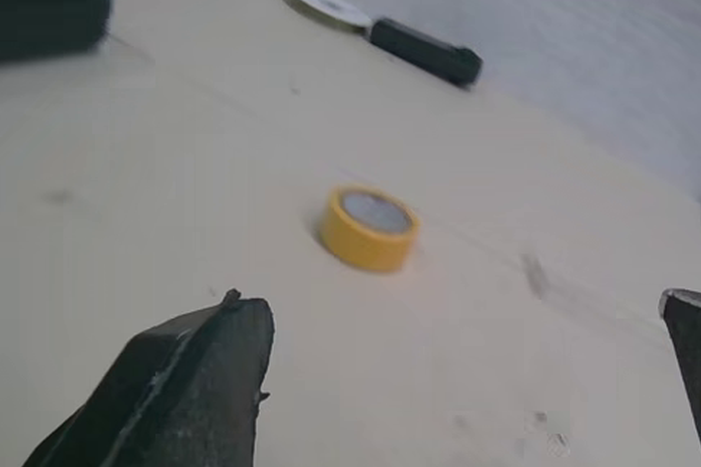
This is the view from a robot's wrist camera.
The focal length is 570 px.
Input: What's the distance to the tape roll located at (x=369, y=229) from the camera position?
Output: 26.2 cm
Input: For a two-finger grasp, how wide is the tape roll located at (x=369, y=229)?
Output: 4.3 cm
